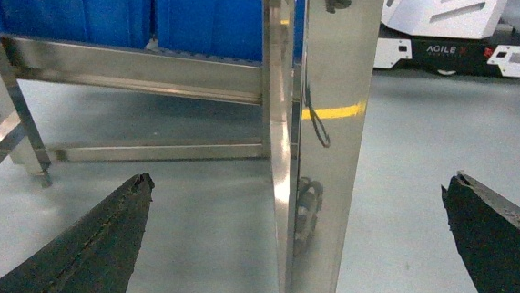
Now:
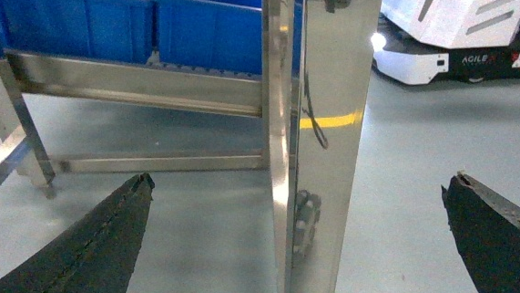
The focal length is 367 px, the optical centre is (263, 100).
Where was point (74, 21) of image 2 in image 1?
[70, 5]
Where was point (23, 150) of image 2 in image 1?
[17, 137]
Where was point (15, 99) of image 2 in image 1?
[10, 85]
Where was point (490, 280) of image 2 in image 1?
on the gripper
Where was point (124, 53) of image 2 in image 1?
[121, 38]
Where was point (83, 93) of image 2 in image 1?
[79, 79]
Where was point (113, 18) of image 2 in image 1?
[110, 2]
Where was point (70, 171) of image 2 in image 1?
[67, 159]
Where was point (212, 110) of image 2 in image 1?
[212, 98]
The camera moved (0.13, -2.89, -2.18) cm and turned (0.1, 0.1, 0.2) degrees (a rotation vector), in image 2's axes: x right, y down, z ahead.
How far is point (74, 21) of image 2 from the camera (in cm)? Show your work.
Match in image 1: (70, 5)
Lens distortion: small
Corrected for the turn = (70, 5) rotated by (-0.1, -0.1, -0.2) degrees = (69, 6)
Parallax in y = 6 - 21 = -15 px
Pixels from centre = 6 - 100 = -94 px
Depth = (focal length * move down - pixels from centre * move ahead) / parallax = (367 * (-2.89) - (-94) * (-2.18)) / (-15) = (-1060.63 - 204.92) / (-15) = -1265.55 / (-15) = 84.4 cm
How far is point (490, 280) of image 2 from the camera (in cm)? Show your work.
Match in image 1: it moves with the camera, so can't triangulate
Depth by eye ~ 8.3 cm
